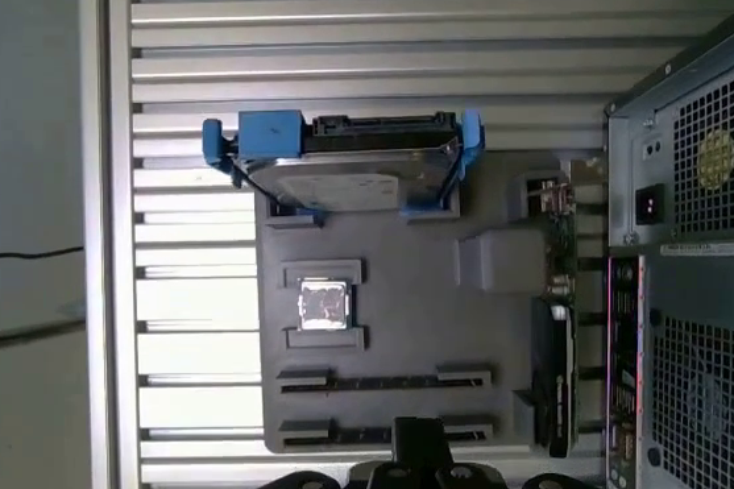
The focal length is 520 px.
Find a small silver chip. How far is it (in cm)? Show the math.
Location: (323, 299)
Edges: (298, 305), (349, 305)
Size in the image = 349 − 298 = 51 px
True size ≈ 3.5 cm
Distance = focal length × true size ÷ size in the image = 520 × 3.5 ÷ 51 = 35.7 cm
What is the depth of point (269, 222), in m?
0.330
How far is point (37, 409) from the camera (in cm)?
119.1
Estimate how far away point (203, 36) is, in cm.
37.3
